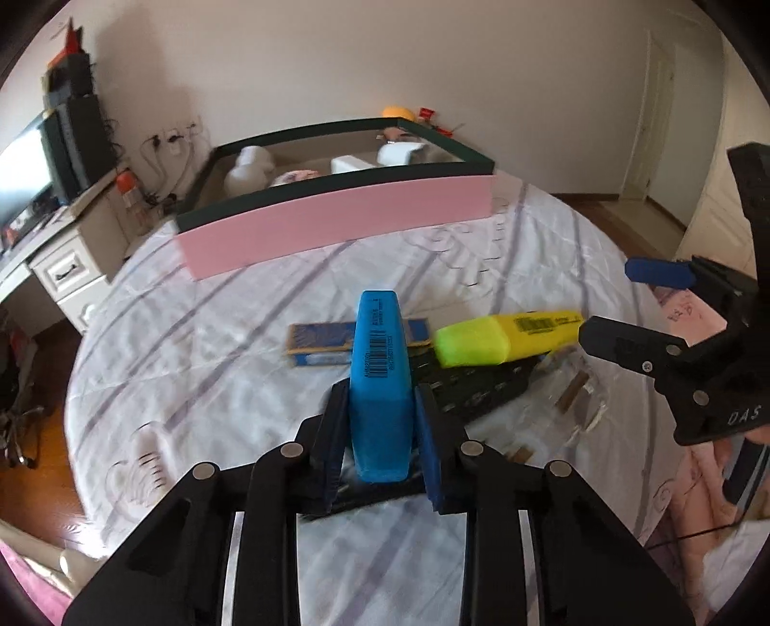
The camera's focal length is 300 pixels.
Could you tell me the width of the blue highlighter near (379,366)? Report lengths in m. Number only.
0.025
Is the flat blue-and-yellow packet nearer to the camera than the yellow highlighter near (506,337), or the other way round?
yellow highlighter
